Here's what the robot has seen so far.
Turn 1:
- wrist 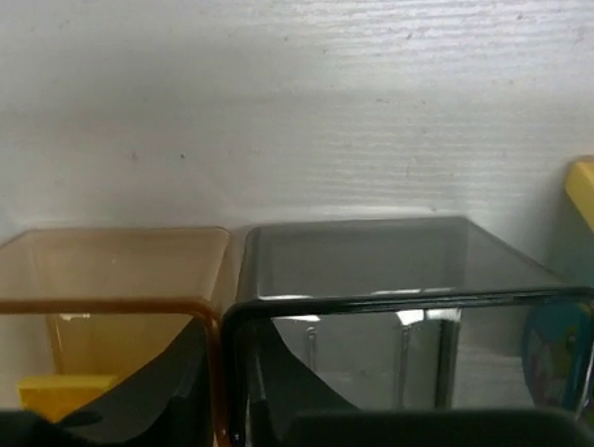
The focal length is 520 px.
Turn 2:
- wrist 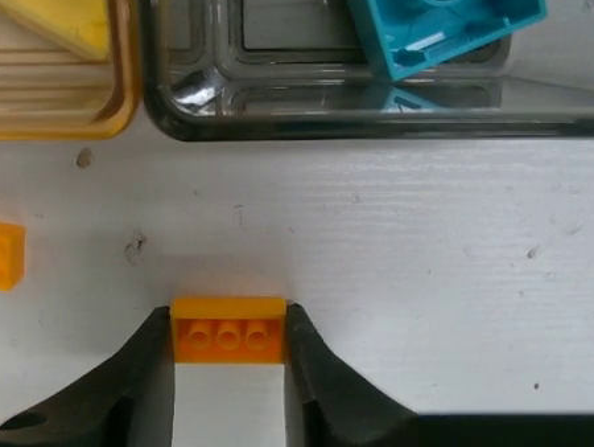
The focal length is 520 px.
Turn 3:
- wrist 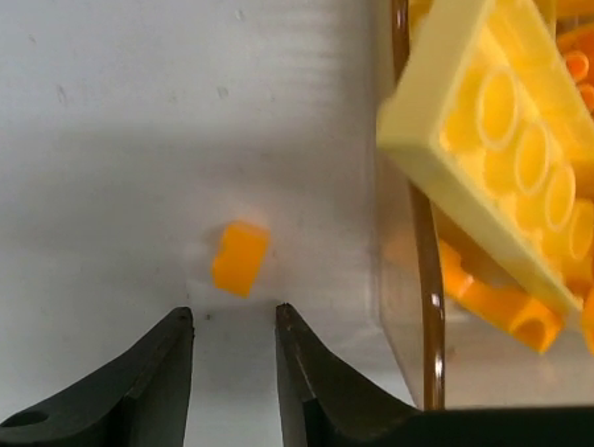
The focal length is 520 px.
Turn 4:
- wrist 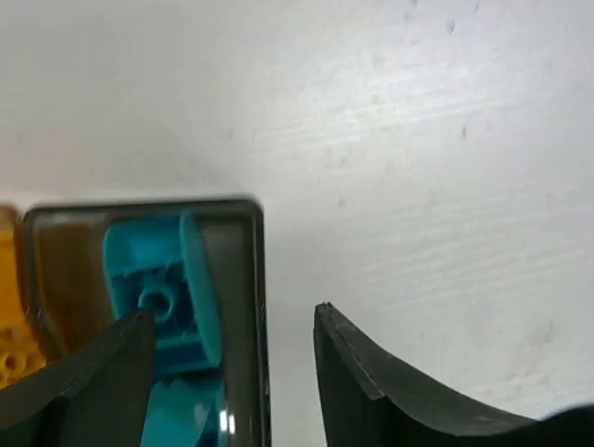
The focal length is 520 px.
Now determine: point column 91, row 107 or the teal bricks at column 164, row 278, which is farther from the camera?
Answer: point column 91, row 107
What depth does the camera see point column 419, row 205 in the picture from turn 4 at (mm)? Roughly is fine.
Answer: 233
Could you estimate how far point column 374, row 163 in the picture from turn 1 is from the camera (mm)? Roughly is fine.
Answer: 166
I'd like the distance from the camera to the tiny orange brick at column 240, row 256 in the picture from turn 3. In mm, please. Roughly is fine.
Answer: 143
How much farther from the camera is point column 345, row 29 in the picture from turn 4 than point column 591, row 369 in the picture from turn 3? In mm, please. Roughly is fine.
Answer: 72
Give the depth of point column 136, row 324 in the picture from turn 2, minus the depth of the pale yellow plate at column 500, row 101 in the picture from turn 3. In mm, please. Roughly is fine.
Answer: 62
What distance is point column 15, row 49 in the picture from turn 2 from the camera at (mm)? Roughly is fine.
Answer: 122
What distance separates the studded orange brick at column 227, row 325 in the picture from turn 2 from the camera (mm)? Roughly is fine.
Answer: 138
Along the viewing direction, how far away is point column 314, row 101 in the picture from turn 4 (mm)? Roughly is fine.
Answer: 230
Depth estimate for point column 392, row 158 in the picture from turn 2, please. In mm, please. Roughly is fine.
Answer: 139
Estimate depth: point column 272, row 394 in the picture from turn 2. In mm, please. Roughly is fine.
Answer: 160
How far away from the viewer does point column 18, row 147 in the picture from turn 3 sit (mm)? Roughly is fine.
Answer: 138
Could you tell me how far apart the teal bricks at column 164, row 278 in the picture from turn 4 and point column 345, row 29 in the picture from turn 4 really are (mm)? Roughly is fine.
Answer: 129
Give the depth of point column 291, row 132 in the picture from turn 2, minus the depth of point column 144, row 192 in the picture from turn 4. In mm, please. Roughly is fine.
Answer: -158
